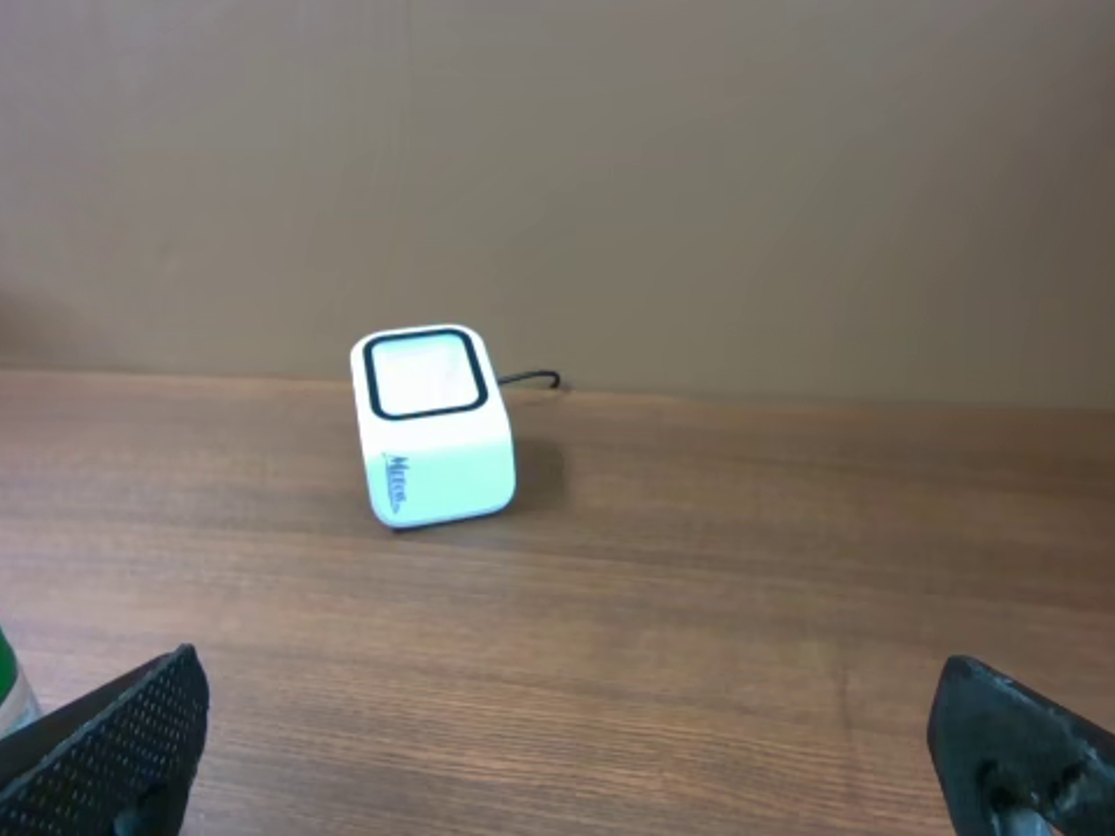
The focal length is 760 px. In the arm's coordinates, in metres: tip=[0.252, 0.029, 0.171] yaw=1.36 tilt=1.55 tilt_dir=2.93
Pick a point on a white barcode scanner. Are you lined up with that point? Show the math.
White barcode scanner: at (433, 419)
Spot straight below the gripper: below the picture
Offset right in the picture ≈ -0.084 m
Offset up in the picture ≈ 0.337 m
Picture right, in the arm's axes = (cos(yaw), sin(yaw)) = (cos(1.36), sin(1.36)) = (0.209, 0.978)
Picture up, in the arm's axes = (-sin(yaw), cos(yaw)) = (-0.978, 0.209)
Move = offset right × picture right + offset up × picture up = -0.084 × (0.209, 0.978) + 0.337 × (-0.978, 0.209) = (-0.347, -0.012) m
New position = tip + move = (0.252, 0.029) + (-0.347, -0.012) = (-0.095, 0.017) m
Distance to move = √((-0.347)² + (-0.012)²) = 0.347 m
Lined up (within 0.02 m)? 0.347 ≥ 0.02, so no
